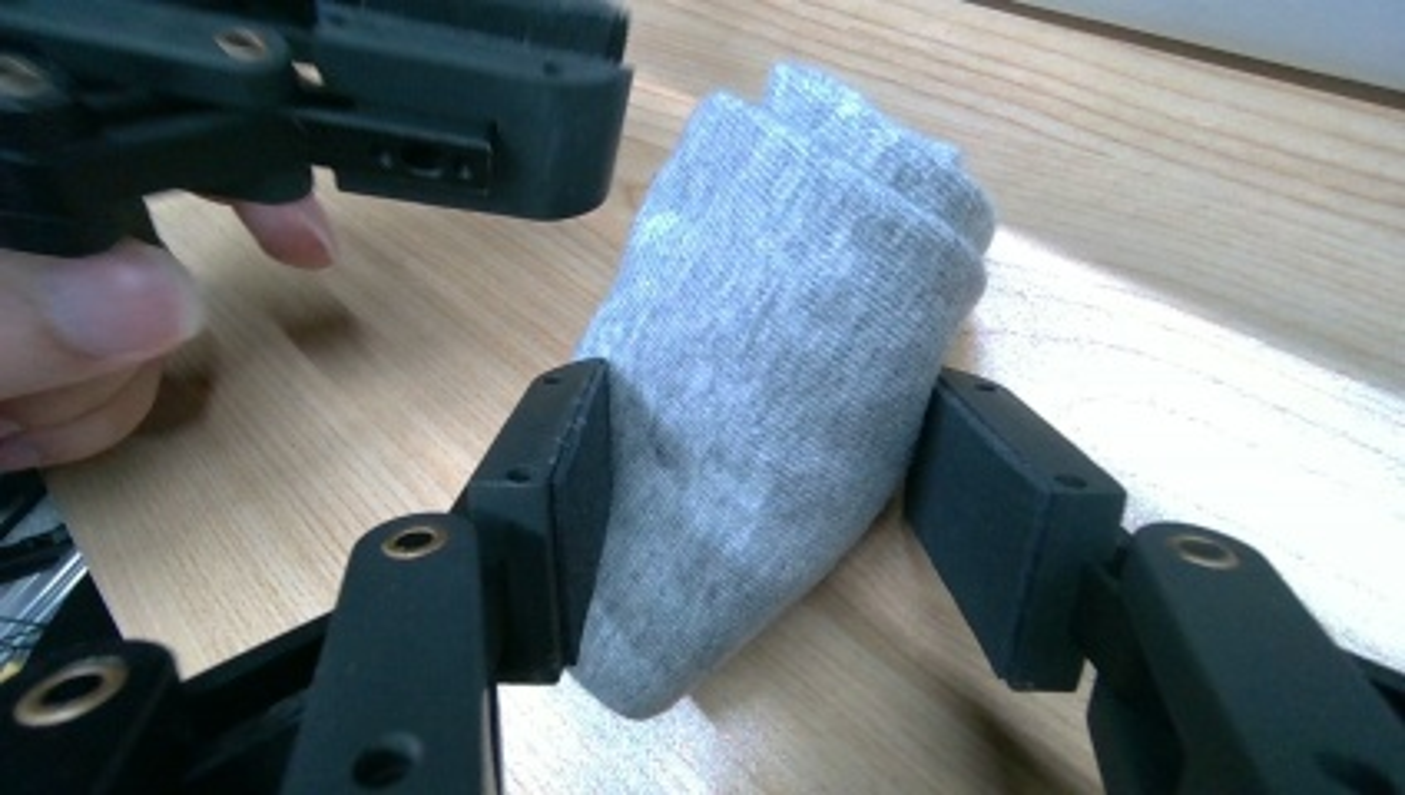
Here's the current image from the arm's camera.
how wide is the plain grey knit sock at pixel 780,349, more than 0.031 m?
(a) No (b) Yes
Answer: b
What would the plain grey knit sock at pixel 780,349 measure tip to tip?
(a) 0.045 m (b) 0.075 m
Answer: b
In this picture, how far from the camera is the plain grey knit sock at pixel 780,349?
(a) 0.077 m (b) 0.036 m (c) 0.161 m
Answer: a
